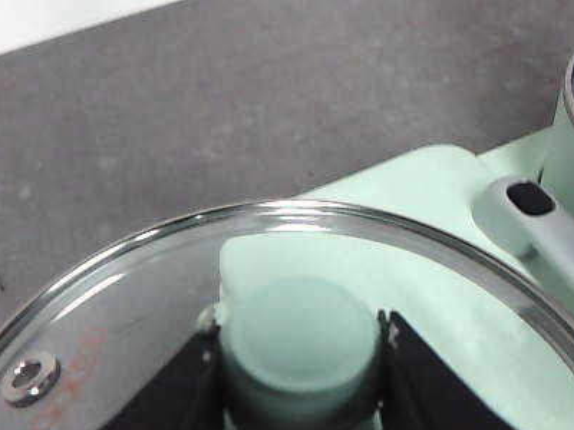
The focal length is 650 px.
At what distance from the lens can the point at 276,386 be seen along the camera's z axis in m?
0.10

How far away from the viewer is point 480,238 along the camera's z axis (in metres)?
0.34

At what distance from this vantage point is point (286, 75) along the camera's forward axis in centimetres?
57.9

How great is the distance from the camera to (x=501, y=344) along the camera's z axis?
0.17 metres

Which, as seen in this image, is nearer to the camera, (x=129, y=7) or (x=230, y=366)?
(x=230, y=366)

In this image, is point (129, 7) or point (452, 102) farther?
point (129, 7)

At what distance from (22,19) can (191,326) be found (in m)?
0.55

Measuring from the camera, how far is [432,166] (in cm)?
37.3

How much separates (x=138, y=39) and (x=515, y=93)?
35.6cm

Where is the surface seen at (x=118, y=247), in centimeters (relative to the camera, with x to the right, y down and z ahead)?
(-4.6, 0.9, 18.1)

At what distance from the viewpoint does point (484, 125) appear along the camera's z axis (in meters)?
0.52

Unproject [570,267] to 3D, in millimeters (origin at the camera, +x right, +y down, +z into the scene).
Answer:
(123, 23, 283)

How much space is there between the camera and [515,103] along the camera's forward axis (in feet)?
1.74

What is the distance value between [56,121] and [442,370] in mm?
527

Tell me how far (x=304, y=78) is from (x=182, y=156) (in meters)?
0.13

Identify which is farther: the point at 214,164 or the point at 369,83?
the point at 369,83

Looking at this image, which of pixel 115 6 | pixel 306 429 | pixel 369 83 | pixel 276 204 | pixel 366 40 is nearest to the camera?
pixel 306 429

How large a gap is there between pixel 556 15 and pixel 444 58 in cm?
12.4

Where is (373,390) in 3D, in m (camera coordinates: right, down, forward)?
(0.014, 0.029, 0.109)

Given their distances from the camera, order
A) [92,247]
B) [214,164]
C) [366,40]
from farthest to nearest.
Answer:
[366,40] > [214,164] > [92,247]

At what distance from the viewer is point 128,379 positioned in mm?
160

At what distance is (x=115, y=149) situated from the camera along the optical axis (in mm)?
536

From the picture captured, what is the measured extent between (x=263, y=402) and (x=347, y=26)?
55.6 centimetres
